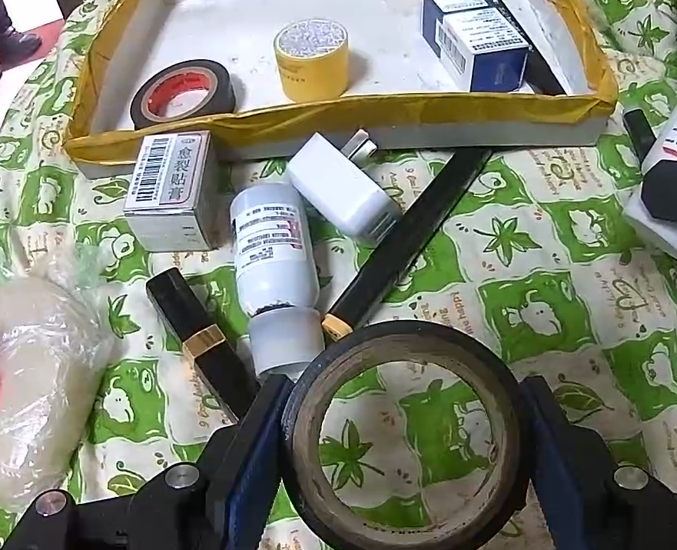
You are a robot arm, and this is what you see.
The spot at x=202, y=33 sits 296 millimetres from the camera.
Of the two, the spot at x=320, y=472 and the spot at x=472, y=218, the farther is the spot at x=472, y=218.
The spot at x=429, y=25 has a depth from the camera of 254 millimetres.
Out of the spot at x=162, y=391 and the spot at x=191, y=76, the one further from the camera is the spot at x=191, y=76.
